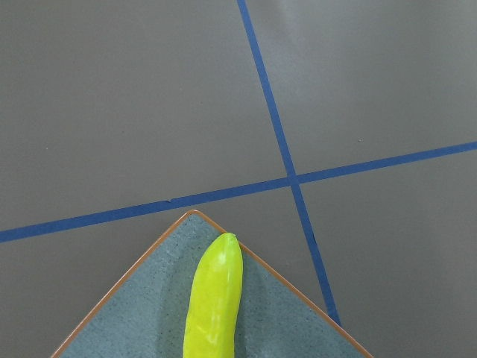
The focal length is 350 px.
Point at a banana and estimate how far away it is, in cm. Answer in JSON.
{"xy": [216, 291], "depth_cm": 25.1}
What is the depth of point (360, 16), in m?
0.468
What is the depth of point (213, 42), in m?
0.405
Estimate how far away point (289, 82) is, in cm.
41.3
